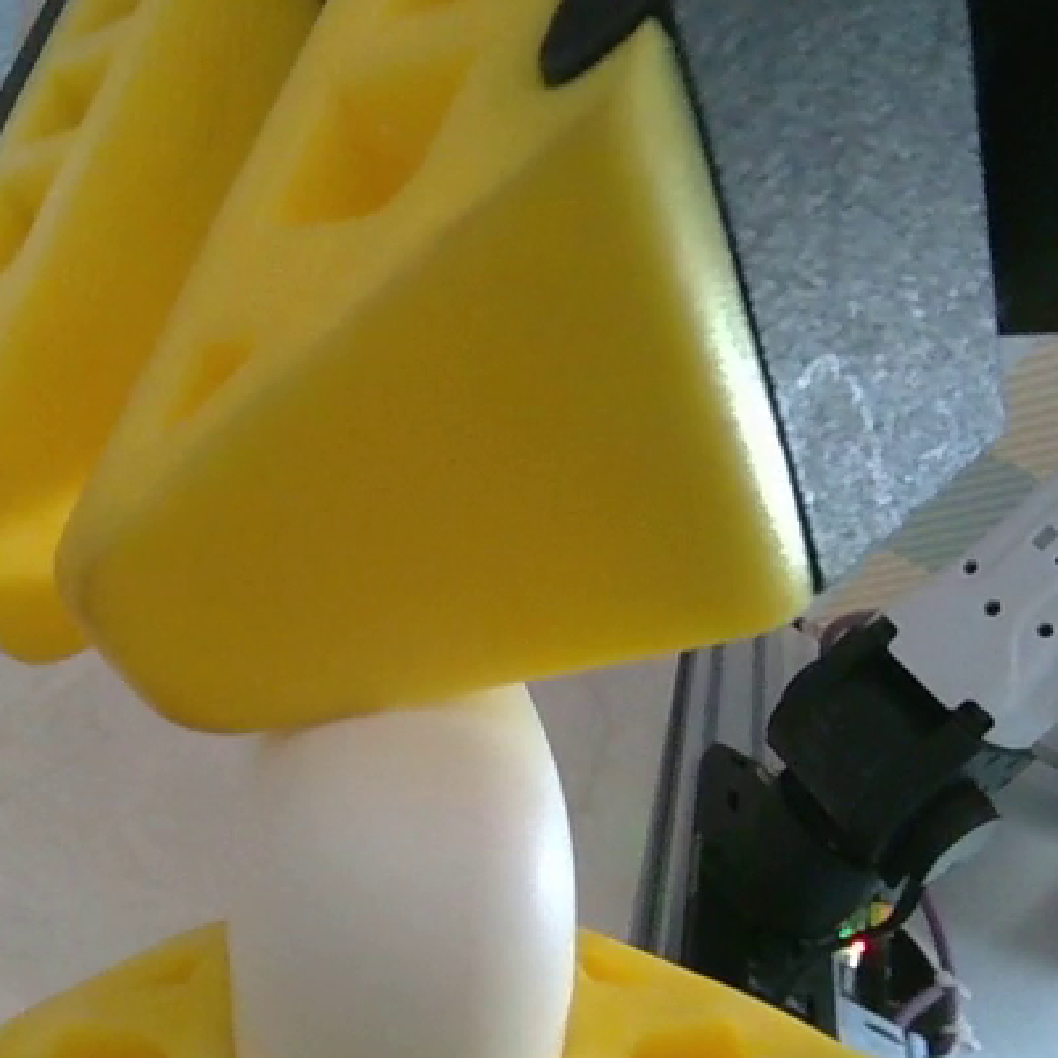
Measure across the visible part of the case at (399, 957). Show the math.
True span ≈ 2.1 cm
Endpoints: (230, 957), (576, 957)
Apparent span = 576 - 230 = 346 px
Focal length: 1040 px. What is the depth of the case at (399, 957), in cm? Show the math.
Distance from the camera = focal length * true span / apparent span = 1040 * 2.1 / 346 = 6.3 cm
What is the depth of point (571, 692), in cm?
57.0
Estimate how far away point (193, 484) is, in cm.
4.9
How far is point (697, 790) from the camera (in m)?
0.54
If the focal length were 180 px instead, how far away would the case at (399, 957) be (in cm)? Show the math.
Distance from the camera = focal length * true span / apparent span = 180 * 2.1 / 346 = 1.1 cm
